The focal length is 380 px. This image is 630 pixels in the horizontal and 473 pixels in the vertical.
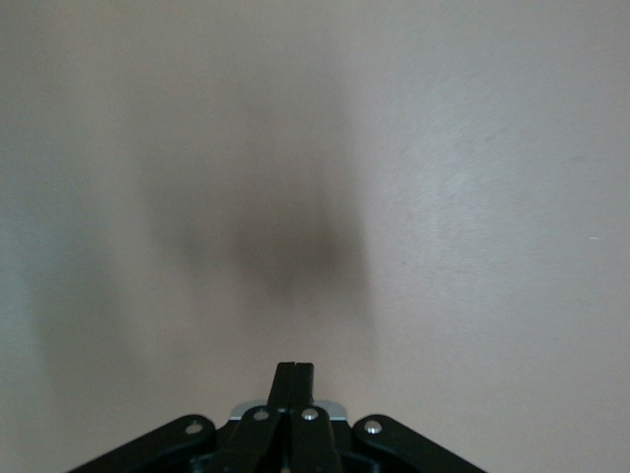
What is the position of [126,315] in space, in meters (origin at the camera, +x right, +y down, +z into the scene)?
(-0.107, 0.042, 0.212)

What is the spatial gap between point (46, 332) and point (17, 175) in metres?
0.090

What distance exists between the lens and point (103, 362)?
219 millimetres

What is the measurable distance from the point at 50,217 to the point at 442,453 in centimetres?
22.0

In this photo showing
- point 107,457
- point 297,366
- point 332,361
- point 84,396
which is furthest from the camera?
point 84,396

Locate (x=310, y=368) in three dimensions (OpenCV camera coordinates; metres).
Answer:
(-0.003, 0.052, 0.156)

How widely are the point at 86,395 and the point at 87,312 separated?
5.2 centimetres

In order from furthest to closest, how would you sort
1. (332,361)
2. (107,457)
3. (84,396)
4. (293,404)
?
1. (84,396)
2. (332,361)
3. (293,404)
4. (107,457)

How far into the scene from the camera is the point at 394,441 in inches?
4.04

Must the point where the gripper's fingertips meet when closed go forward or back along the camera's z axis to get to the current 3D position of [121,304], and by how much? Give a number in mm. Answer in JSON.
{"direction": "forward", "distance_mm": 47}

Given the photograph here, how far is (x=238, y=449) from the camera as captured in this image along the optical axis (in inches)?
3.73

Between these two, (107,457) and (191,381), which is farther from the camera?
(191,381)

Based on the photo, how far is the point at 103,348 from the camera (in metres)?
0.218

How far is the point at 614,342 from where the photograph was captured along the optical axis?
0.182 metres

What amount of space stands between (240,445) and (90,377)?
0.171 meters

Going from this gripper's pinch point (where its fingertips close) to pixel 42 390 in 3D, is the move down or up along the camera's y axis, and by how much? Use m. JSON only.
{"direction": "down", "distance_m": 0.028}

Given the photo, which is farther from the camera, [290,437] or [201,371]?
[201,371]

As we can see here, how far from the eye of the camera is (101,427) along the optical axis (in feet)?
0.746

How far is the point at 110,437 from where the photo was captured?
22.9 centimetres

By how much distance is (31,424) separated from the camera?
23.3 cm

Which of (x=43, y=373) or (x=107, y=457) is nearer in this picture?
(x=107, y=457)

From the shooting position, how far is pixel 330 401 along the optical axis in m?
0.202

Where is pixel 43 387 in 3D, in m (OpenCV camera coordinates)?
(-0.165, 0.088, 0.227)

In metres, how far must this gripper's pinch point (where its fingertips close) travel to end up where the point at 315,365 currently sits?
0.039

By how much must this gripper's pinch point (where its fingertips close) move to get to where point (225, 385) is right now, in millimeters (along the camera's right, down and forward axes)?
(-41, 18, 47)

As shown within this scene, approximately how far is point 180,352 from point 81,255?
7.7 cm
